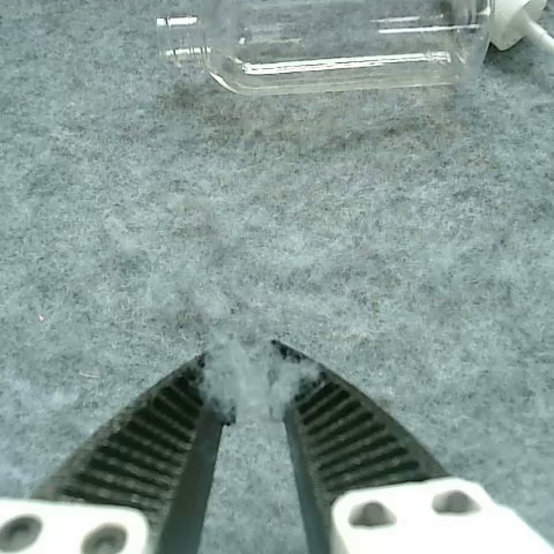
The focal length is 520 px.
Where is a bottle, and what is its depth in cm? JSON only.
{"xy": [261, 46], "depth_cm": 20.9}
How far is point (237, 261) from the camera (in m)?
0.18
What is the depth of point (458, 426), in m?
0.16
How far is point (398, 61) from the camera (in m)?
0.20
